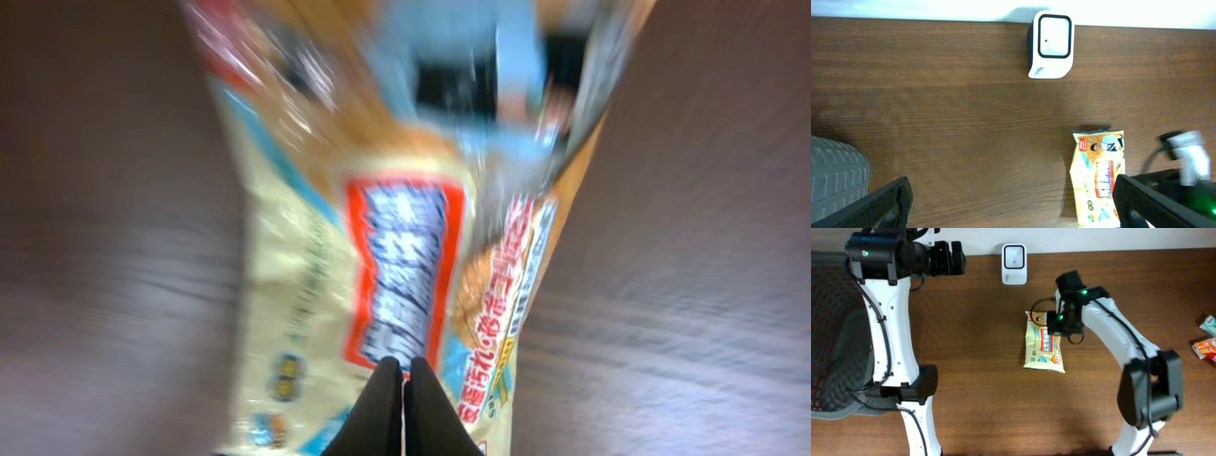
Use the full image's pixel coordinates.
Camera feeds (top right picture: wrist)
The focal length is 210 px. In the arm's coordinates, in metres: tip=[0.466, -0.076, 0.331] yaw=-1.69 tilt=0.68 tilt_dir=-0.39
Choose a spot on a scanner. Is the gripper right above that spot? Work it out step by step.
Scanner: pixel (1051, 43)
Spot straight below the gripper: (978, 162)
Error right in the picture ≈ 0.131 m
Error up in the picture ≈ 0.241 m
Picture right, in the arm's axes = (cos(yaw), sin(yaw)) = (cos(-1.69), sin(-1.69)) = (-0.119, -0.993)
Picture up, in the arm's axes = (-sin(yaw), cos(yaw)) = (0.993, -0.119)
Move = error right × picture right + error up × picture up = 0.131 × (-0.119, -0.993) + 0.241 × (0.993, -0.119) = (0.224, -0.159) m
New position = tip + move = (0.466, -0.076) + (0.224, -0.159) = (0.690, -0.235) m
Distance to move = √(0.224² + (-0.159)²) = 0.275 m
Lined up (within 0.02 m)? 0.275 ≥ 0.02, so no
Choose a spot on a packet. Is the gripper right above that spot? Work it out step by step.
Packet: pixel (1097, 184)
Spot straight below the gripper: (978, 162)
Error right in the picture ≈ 0.256 m
Error up in the picture ≈ -0.045 m
Picture right, in the arm's axes = (cos(yaw), sin(yaw)) = (cos(-1.69), sin(-1.69)) = (-0.119, -0.993)
Picture up, in the arm's axes = (-sin(yaw), cos(yaw)) = (0.993, -0.119)
Move = error right × picture right + error up × picture up = 0.256 × (-0.119, -0.993) + (-0.045) × (0.993, -0.119) = (-0.075, -0.249) m
New position = tip + move = (0.466, -0.076) + (-0.075, -0.249) = (0.391, -0.325) m
Distance to move = √((-0.075)² + (-0.249)²) = 0.260 m
Lined up (within 0.02 m)? 0.260 ≥ 0.02, so no
